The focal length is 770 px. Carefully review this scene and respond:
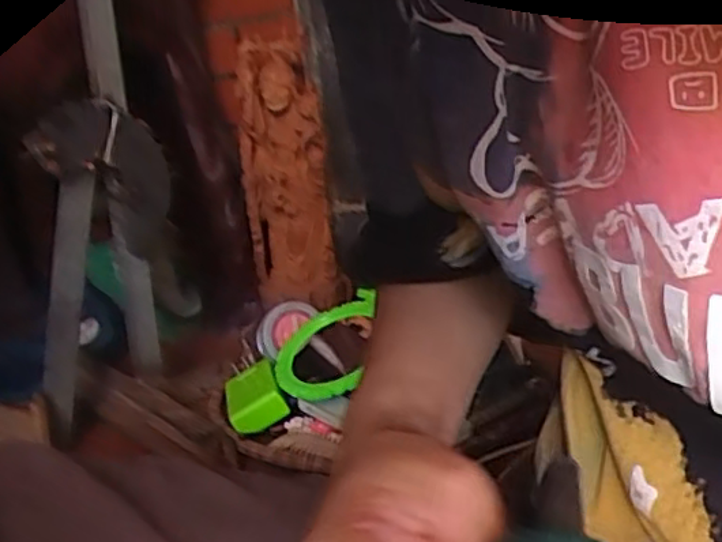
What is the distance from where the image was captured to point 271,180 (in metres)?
0.905

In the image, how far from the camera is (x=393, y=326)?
14.16 inches

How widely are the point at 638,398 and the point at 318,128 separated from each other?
2.221 ft

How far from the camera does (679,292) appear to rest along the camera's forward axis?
216 mm

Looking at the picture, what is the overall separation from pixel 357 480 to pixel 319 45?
2.616 ft

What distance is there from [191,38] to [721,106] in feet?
2.726

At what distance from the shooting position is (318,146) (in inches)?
36.16

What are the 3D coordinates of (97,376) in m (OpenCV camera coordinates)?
(-0.283, 0.113, 0.822)

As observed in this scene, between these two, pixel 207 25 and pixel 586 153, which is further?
pixel 207 25

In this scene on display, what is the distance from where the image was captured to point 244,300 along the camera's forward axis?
1015 millimetres

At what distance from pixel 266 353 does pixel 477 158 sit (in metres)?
0.561

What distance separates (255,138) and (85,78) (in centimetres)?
24.0

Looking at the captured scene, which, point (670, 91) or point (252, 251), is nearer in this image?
point (670, 91)

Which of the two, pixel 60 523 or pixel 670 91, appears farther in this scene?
pixel 60 523

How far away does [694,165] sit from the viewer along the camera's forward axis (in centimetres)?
20.5

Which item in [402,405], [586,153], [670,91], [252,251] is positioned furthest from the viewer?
[252,251]

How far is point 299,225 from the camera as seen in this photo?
939 mm

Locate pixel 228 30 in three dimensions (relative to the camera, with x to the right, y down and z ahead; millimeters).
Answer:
(-172, -312, 994)

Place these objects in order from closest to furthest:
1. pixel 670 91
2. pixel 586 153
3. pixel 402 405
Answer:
pixel 670 91, pixel 586 153, pixel 402 405

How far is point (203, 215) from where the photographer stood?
3.204ft

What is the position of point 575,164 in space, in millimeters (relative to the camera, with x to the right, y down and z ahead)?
(68, -34, 241)

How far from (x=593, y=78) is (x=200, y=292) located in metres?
0.892

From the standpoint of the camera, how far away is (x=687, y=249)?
21.1 cm
